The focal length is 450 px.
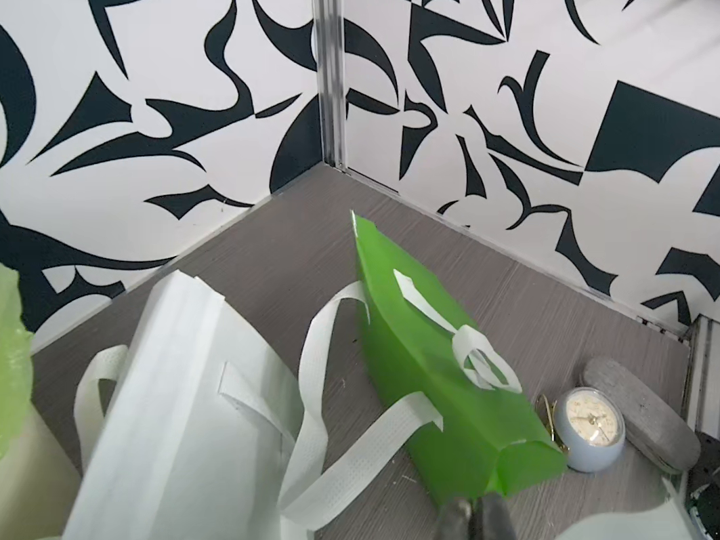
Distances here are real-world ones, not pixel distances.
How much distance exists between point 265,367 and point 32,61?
38.6cm

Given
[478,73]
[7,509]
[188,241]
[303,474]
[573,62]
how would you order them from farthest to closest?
[188,241]
[478,73]
[573,62]
[303,474]
[7,509]

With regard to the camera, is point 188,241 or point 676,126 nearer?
point 676,126

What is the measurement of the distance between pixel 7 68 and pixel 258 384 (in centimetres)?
39.1

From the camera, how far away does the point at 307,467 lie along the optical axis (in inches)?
13.06

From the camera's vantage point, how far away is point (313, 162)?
944 millimetres

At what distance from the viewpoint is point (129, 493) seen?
25.7cm

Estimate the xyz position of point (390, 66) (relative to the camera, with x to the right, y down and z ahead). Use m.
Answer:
(0.058, -0.324, 0.777)

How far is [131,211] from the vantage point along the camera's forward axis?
687 millimetres

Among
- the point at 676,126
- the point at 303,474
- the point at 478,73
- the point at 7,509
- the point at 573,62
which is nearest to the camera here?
the point at 7,509

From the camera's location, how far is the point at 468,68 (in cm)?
68.4

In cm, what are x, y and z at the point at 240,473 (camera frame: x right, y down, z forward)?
(-7.4, 12.5, 32.6)

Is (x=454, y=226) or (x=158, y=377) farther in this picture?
(x=454, y=226)

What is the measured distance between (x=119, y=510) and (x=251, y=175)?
2.092ft

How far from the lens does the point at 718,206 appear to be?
539mm

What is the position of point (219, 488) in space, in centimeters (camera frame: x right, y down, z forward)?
(-8.0, 12.5, 30.5)

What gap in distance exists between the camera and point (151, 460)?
10.80 inches

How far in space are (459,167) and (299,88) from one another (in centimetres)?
30.6

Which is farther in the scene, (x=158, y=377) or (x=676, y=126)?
(x=676, y=126)

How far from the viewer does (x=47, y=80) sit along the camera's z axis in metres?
0.553

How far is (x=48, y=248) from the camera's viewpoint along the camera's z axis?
626 mm

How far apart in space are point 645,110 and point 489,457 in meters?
0.505

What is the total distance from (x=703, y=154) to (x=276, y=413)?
592 millimetres
